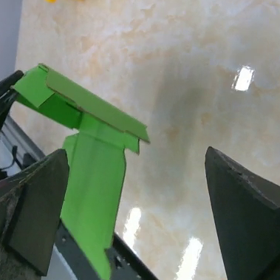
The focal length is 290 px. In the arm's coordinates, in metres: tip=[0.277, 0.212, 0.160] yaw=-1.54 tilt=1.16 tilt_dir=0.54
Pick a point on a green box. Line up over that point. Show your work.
Green box: pixel (93, 179)
Spot straight below the gripper: (267, 145)
Error right in the image ≈ -0.120 m
Error up in the image ≈ -0.033 m
Image right, in the arm's axes = (cos(yaw), sin(yaw)) = (cos(-1.54), sin(-1.54)) = (0.031, -1.000)
Image up, in the arm's axes = (-sin(yaw), cos(yaw)) = (1.000, 0.031)
Move = error right × image right + error up × image up = -0.120 × (0.031, -1.000) + (-0.033) × (1.000, 0.031) = (-0.037, 0.119) m
Goal = tip + move = (0.277, 0.212) + (-0.037, 0.119) = (0.240, 0.331) m
Length of the move = √((-0.037)² + 0.119²) = 0.125 m
Lined up before moving (within 0.02 m)? 0.125 ≥ 0.02, so no
